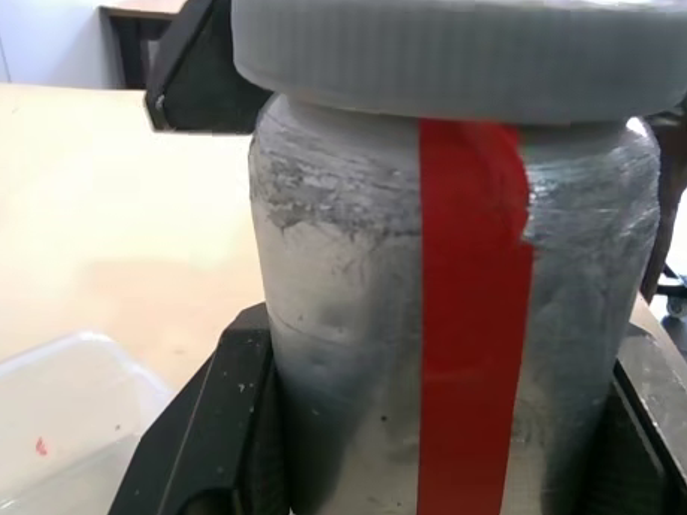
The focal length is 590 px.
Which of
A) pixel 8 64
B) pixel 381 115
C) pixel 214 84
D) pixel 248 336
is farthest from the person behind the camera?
pixel 8 64

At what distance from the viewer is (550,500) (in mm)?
69

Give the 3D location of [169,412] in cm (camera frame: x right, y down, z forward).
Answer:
(-2.0, 1.8, 6.8)

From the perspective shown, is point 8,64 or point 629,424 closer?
point 629,424

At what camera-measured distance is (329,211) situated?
5.9cm

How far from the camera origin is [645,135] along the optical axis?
0.062 meters

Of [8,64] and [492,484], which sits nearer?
[492,484]

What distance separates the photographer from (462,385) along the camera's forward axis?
0.059 m

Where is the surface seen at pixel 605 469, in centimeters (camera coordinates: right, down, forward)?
(3.1, 2.5, 6.8)

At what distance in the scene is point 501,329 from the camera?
0.188 ft

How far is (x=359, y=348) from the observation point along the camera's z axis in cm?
6.1

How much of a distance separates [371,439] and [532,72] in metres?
0.041

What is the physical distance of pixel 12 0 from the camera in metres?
0.870

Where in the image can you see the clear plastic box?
(6, 476)

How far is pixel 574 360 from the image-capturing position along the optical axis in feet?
0.197
